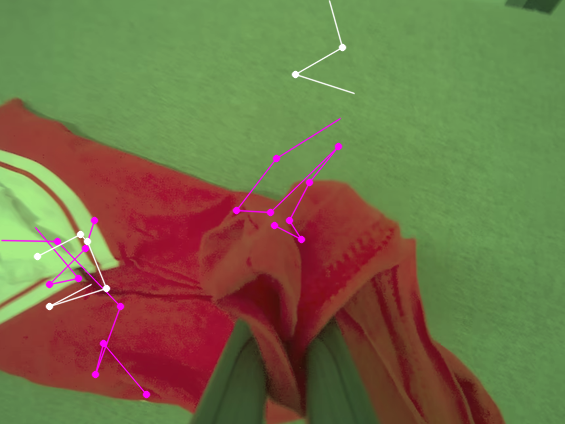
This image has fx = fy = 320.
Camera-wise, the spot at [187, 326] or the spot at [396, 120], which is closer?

the spot at [187, 326]

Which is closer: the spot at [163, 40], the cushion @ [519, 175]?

the cushion @ [519, 175]

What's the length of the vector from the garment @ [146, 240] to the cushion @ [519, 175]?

26.4 cm

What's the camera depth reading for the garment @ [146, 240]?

21.8 cm

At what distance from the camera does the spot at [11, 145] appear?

24.4 cm

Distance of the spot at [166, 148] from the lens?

24.8 cm

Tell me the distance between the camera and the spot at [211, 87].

26.2 cm

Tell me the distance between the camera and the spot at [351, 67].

26.0 cm

